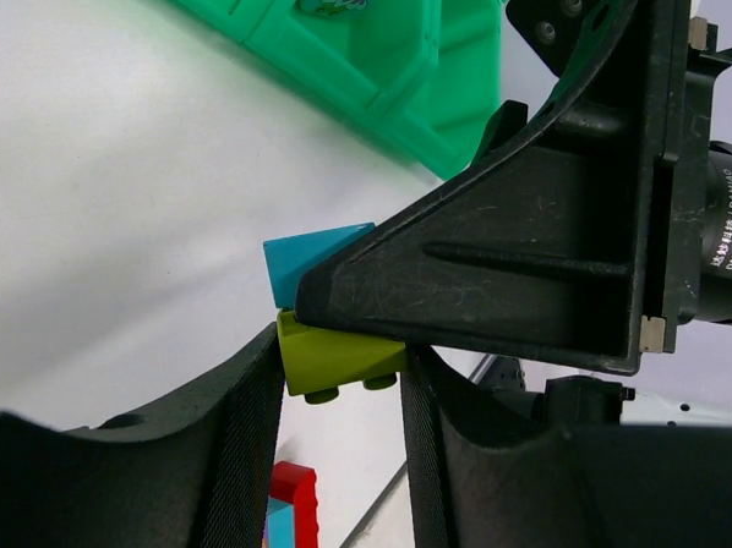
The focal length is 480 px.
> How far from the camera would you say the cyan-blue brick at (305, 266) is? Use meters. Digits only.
0.125
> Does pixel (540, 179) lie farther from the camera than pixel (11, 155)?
No.
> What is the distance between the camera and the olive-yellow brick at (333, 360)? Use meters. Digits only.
0.121
